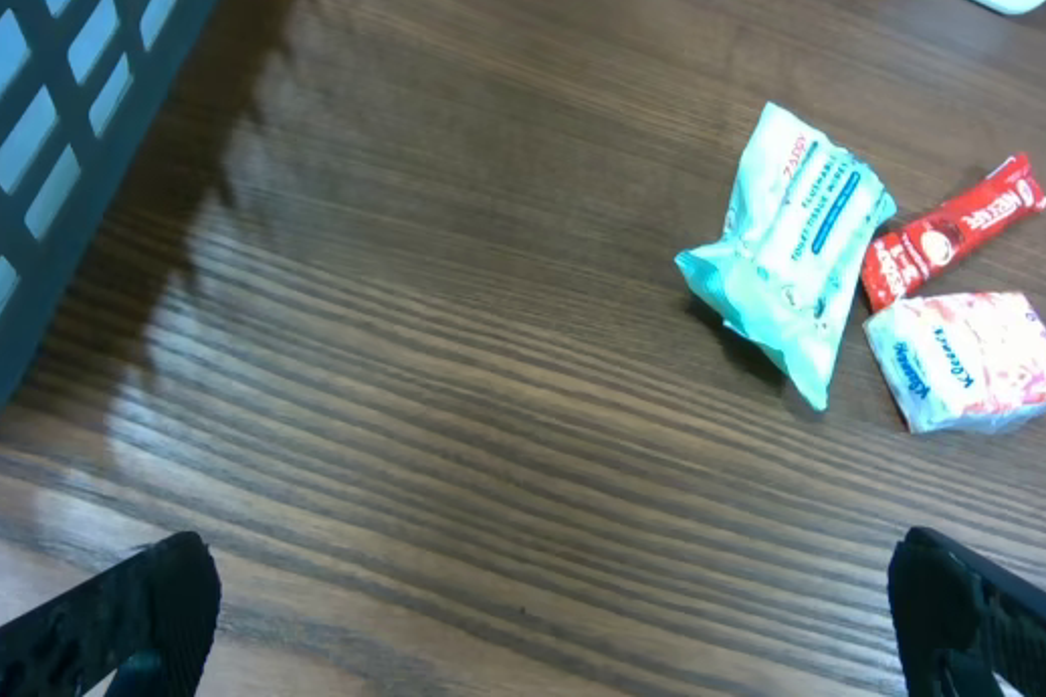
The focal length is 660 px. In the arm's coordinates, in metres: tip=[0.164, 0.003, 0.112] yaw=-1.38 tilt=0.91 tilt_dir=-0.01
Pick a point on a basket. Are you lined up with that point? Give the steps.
Basket: at (51, 49)
Where the gripper would land if lowered vertically: (450, 600)
Offset right in the picture ≈ -0.114 m
Offset up in the picture ≈ 0.115 m
Picture right, in the arm's axes = (cos(yaw), sin(yaw)) = (cos(-1.38), sin(-1.38)) = (0.190, -0.982)
Picture up, in the arm's axes = (-sin(yaw), cos(yaw)) = (0.982, 0.190)
Move = offset right × picture right + offset up × picture up = -0.114 × (0.190, -0.982) + 0.115 × (0.982, 0.190) = (0.091, 0.134) m
New position = tip + move = (0.164, 0.003) + (0.091, 0.134) = (0.255, 0.137) m
Length of the move = √(0.091² + 0.134²) = 0.162 m
Lined up (within 0.02 m)? 0.162 ≥ 0.02, so no
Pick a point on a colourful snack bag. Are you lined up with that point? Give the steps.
Colourful snack bag: at (778, 271)
Where the gripper would land if lowered vertically: (450, 600)
Offset right in the picture ≈ 0.115 m
Offset up in the picture ≈ 0.122 m
Picture right, in the arm's axes = (cos(yaw), sin(yaw)) = (cos(-1.38), sin(-1.38)) = (0.190, -0.982)
Picture up, in the arm's axes = (-sin(yaw), cos(yaw)) = (0.982, 0.190)
Move = offset right × picture right + offset up × picture up = 0.115 × (0.190, -0.982) + 0.122 × (0.982, 0.190) = (0.142, -0.090) m
New position = tip + move = (0.164, 0.003) + (0.142, -0.090) = (0.306, -0.087) m
Length of the move = √(0.142² + (-0.090)²) = 0.168 m
Lined up (within 0.02 m)? 0.168 ≥ 0.02, so no
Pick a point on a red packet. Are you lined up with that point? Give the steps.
Red packet: at (911, 253)
Where the gripper would land if lowered vertically: (450, 600)
Offset right in the picture ≈ 0.204 m
Offset up in the picture ≈ 0.157 m
Picture right, in the arm's axes = (cos(yaw), sin(yaw)) = (cos(-1.38), sin(-1.38)) = (0.190, -0.982)
Picture up, in the arm's axes = (-sin(yaw), cos(yaw)) = (0.982, 0.190)
Move = offset right × picture right + offset up × picture up = 0.204 × (0.190, -0.982) + 0.157 × (0.982, 0.190) = (0.193, -0.170) m
New position = tip + move = (0.164, 0.003) + (0.193, -0.170) = (0.357, -0.167) m
Length of the move = √(0.193² + (-0.170)²) = 0.257 m
Lined up (within 0.02 m)? 0.257 ≥ 0.02, so no
